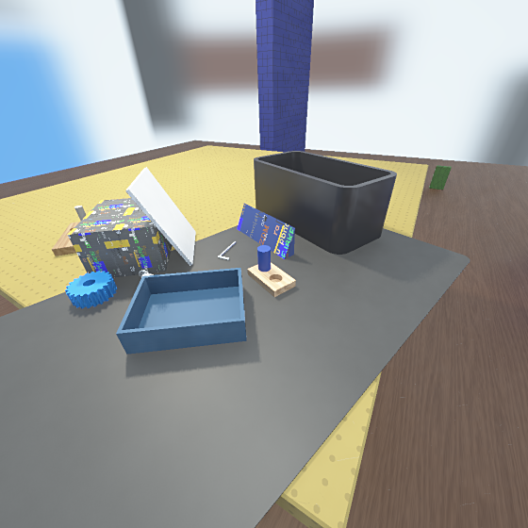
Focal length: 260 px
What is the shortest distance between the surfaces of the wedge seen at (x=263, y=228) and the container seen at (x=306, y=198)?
49 mm
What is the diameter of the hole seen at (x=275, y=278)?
18 mm
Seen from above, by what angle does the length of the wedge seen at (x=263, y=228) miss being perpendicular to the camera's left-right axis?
37 degrees
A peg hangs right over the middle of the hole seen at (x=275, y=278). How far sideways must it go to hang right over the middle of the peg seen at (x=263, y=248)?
28 mm
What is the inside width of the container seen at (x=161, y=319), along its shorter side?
84 mm
